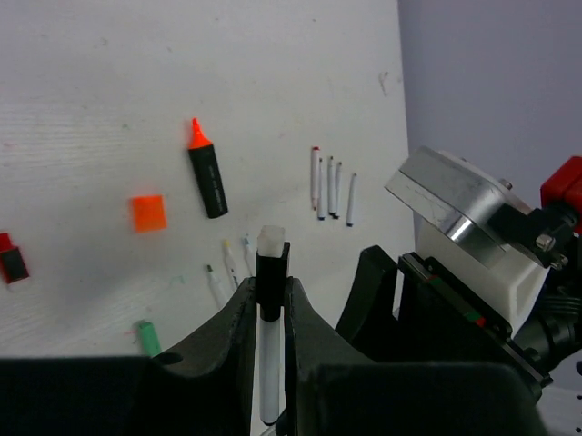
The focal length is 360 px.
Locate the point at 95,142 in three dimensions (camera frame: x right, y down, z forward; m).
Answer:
(-0.162, -0.063, 0.282)

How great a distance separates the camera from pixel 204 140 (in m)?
0.344

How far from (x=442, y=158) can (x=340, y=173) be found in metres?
0.418

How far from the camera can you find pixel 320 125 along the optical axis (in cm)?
50.7

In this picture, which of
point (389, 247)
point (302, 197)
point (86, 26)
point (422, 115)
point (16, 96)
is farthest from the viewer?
point (422, 115)

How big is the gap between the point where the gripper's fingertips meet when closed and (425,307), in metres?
0.070

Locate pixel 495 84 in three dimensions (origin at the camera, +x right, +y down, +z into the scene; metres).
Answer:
(0.368, -0.253, 0.651)

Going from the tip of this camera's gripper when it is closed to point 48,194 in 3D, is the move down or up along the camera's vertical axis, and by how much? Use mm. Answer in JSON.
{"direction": "up", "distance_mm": 44}

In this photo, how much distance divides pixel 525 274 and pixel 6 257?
0.297 m

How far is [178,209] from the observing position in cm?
34.0

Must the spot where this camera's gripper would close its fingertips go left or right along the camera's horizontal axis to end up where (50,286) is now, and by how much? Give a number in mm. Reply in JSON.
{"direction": "left", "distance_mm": 175}

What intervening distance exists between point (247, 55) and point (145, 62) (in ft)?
0.419

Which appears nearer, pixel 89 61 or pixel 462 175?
pixel 462 175

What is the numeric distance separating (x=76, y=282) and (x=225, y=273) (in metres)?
0.147

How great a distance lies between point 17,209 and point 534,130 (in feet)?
2.452

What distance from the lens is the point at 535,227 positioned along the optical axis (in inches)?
4.57

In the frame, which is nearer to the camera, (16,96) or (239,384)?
(239,384)

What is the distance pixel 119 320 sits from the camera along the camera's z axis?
301mm

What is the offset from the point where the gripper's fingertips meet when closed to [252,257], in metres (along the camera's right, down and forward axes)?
(-0.043, 0.018, 0.263)

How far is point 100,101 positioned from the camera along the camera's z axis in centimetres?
28.4

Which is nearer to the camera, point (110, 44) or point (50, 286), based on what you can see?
point (50, 286)

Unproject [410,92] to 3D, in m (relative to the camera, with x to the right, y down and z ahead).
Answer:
(0.243, -0.275, 0.752)

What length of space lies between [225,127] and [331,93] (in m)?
0.213

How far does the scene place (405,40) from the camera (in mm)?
735

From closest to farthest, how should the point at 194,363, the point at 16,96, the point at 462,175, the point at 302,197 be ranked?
the point at 194,363 → the point at 462,175 → the point at 16,96 → the point at 302,197

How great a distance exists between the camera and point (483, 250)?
0.134 meters

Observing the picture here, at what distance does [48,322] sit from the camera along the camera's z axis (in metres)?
0.261
